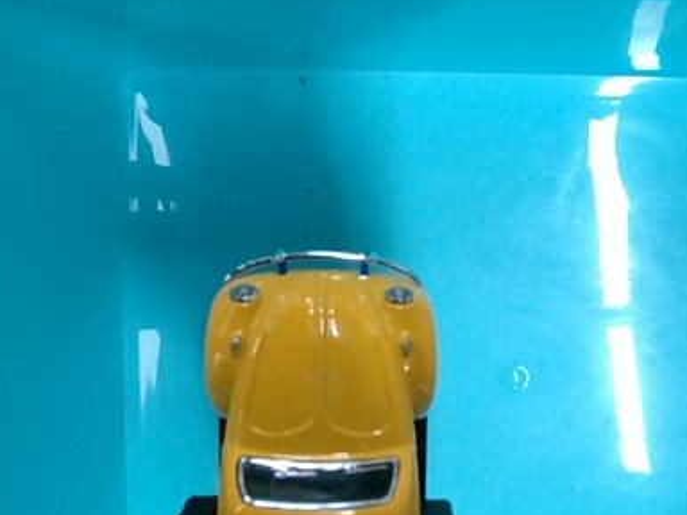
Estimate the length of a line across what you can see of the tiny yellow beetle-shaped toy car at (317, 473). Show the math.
Real size ≈ 3.9 cm
Endpoints: (220, 473), (419, 473)
Size in pixels = 419 - 220 = 199 px
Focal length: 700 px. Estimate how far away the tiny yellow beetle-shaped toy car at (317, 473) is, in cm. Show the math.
Distance = focal length * real size / size in pixels = 700 * 3.9 / 199 = 13.7 cm
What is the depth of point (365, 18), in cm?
18.2
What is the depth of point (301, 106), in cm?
24.2
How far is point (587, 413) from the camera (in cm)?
25.0
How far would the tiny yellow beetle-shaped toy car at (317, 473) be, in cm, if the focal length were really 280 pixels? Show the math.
Distance = focal length * real size / size in pixels = 280 * 3.9 / 199 = 5.5 cm
